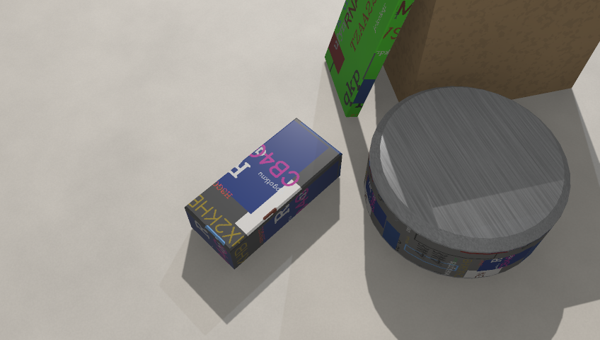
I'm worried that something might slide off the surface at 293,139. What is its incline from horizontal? 0°
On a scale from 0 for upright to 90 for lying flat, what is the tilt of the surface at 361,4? 14°
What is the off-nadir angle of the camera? 33°
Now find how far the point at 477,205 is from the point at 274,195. 3 in
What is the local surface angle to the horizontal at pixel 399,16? 90°
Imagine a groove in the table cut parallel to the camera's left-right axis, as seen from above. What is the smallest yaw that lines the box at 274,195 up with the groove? 45°
